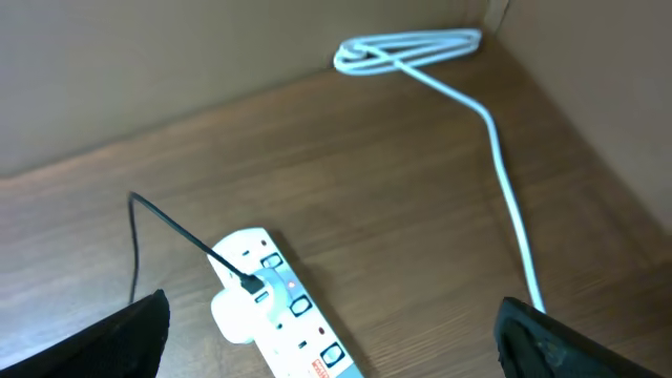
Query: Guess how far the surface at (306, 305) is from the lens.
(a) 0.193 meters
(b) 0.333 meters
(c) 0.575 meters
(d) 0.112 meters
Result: (b)
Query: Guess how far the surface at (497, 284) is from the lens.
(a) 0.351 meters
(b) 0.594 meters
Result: (a)
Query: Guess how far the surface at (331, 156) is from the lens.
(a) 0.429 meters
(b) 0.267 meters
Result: (a)
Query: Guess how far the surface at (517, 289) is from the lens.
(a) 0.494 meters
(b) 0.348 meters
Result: (b)
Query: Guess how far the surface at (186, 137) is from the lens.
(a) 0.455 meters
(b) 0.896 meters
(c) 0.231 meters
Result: (a)
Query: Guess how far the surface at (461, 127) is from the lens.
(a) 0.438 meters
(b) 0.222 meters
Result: (a)
